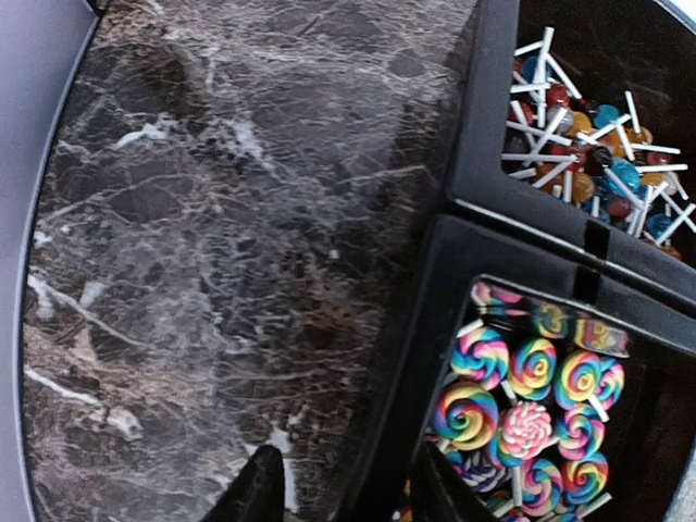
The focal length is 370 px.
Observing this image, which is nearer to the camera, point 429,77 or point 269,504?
point 269,504

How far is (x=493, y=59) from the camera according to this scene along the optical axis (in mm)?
63

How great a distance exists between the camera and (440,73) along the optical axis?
152mm

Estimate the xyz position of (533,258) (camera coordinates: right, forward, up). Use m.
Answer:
(0.035, 0.061, 0.001)

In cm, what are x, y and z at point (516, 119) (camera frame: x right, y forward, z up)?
(6.9, 12.7, 5.6)

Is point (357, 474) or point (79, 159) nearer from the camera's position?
point (357, 474)

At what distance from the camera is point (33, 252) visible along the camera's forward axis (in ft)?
0.442

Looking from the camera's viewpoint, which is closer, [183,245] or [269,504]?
[269,504]

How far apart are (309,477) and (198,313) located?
7.9 cm

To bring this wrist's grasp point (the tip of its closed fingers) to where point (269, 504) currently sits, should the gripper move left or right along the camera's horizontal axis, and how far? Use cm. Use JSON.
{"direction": "left", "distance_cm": 1.7}

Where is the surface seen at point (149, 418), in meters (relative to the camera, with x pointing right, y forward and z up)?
(-0.078, 0.131, -0.064)

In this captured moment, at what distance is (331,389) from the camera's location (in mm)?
136

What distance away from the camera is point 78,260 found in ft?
0.446

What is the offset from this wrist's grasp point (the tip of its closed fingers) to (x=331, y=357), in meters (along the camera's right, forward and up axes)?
(-0.005, 0.045, 0.019)

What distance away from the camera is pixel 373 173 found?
0.477 ft

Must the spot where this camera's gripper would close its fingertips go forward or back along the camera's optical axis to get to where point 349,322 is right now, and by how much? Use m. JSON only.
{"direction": "forward", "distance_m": 0.047}

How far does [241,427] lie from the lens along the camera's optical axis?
13.3 cm

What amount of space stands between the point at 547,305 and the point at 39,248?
19.3 centimetres

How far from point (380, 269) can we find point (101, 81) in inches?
6.39

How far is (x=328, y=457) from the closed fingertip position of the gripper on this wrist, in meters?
0.047

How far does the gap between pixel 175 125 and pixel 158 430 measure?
12.9 centimetres

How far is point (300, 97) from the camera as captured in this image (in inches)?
5.80

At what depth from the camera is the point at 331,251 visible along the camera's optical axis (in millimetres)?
141

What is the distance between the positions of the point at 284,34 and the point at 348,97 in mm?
47
